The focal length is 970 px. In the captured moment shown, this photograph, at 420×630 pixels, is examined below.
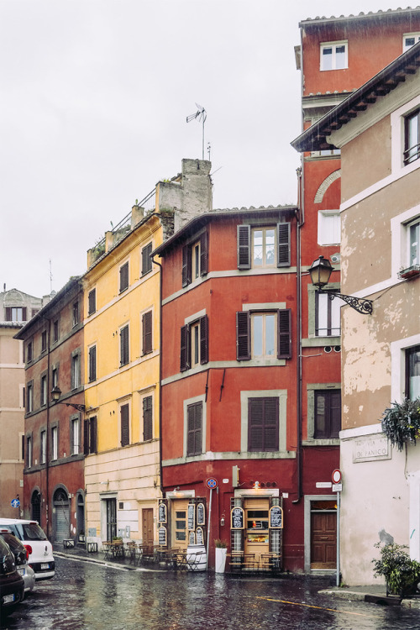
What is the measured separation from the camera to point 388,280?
69.8 ft

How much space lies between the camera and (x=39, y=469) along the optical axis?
171 ft

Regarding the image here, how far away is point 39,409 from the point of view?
53250 millimetres

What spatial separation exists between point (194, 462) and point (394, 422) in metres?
12.7

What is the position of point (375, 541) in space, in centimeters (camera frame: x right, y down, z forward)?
(358, 492, 2105)

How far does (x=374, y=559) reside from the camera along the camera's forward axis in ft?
65.9

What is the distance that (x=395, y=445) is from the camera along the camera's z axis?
20453mm

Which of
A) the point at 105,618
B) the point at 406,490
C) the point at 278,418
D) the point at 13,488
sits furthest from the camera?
the point at 13,488

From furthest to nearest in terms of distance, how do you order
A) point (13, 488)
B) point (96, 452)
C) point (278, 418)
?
point (13, 488) > point (96, 452) > point (278, 418)

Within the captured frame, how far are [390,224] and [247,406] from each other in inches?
419

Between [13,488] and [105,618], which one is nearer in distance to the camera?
[105,618]

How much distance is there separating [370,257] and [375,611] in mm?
8367

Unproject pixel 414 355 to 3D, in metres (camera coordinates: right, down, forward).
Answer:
(4.31, 0.86, 20.41)

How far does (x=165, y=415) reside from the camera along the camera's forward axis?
34594 millimetres

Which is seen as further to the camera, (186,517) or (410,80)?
(186,517)

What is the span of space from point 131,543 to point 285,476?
8.49m

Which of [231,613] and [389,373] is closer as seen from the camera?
[231,613]

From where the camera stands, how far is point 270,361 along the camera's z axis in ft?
99.7

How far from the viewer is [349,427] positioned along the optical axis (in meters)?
22.4

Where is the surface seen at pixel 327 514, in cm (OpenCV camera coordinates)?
(354, 603, 2928)

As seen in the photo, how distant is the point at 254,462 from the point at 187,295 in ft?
21.3

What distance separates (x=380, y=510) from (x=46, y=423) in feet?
107

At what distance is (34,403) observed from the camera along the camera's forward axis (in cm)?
5519
